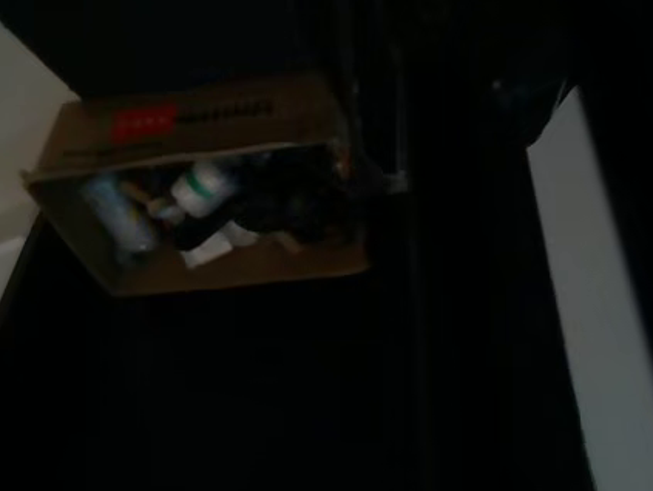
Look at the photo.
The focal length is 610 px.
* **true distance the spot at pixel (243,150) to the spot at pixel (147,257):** 30 centimeters
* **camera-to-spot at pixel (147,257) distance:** 93 centimeters
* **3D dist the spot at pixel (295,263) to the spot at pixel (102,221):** 27 centimeters
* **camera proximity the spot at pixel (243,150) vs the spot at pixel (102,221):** the spot at pixel (243,150)
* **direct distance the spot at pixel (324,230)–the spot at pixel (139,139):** 25 centimeters
